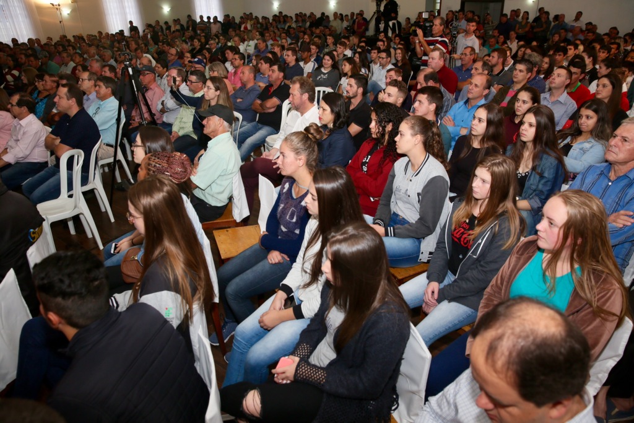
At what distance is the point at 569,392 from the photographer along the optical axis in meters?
0.88

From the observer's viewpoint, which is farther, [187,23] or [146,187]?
[187,23]

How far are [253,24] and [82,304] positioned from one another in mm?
14014

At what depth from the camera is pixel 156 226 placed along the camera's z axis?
1.67 meters

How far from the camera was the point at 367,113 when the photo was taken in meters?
3.86

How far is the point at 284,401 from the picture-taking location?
1428 millimetres

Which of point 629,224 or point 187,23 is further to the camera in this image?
point 187,23

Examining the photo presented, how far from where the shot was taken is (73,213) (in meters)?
3.19

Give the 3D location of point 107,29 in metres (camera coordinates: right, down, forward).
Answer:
(-7.82, -6.79, 15.33)

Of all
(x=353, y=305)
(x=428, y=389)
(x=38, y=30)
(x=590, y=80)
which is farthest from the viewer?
(x=38, y=30)

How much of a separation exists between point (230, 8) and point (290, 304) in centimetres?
1802

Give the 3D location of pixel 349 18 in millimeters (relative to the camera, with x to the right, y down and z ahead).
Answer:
(1132, -6707, 14312)

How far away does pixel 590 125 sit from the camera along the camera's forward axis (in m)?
2.89

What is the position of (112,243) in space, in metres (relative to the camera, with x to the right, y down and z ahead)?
(-1.25, 0.19, 2.53)

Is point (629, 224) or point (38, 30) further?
point (38, 30)

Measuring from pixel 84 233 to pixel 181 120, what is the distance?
1.56 meters

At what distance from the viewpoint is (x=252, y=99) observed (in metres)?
4.91

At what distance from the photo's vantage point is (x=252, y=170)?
11.1 ft

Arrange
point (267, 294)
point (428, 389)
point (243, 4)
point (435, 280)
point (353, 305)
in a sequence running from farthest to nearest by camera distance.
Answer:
point (243, 4), point (267, 294), point (435, 280), point (428, 389), point (353, 305)

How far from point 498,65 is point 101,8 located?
15164mm

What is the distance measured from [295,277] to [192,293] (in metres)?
0.56

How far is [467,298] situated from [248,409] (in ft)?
3.55

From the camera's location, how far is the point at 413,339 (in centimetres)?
136
